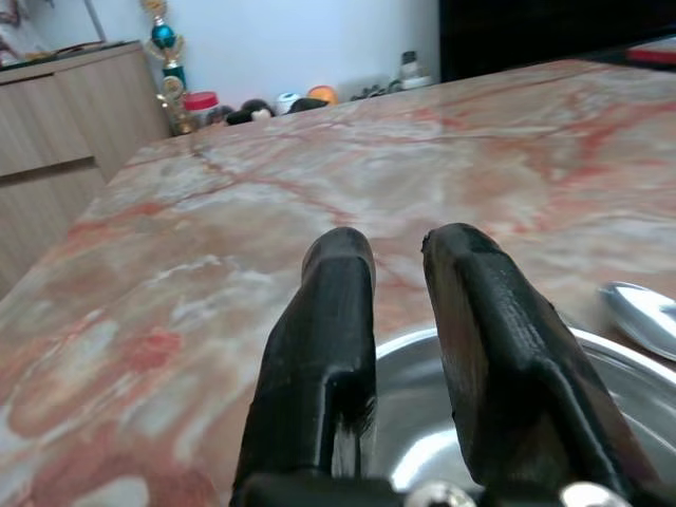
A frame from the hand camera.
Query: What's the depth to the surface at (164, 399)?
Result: approximately 23.7 centimetres
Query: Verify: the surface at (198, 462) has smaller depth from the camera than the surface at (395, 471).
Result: no
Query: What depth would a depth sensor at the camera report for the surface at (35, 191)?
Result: approximately 83.5 centimetres
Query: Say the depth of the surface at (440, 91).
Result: approximately 79.2 centimetres
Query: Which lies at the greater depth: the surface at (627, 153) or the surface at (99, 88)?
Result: the surface at (99, 88)
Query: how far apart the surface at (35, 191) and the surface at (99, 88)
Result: approximately 24.8 centimetres
